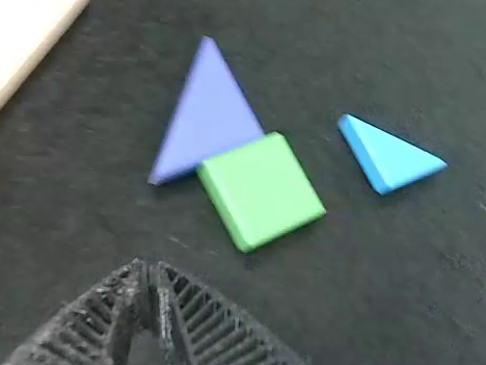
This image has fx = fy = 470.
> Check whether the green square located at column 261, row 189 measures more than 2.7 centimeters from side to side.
Yes.
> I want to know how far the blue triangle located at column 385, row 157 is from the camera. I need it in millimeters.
194 millimeters, roughly.
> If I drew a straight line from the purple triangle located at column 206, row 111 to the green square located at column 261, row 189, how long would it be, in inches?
Around 1.4 inches, point to point.
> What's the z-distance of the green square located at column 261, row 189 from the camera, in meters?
Close to 0.172 meters.
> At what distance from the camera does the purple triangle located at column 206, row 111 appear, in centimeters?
It's roughly 17.8 centimeters from the lens.
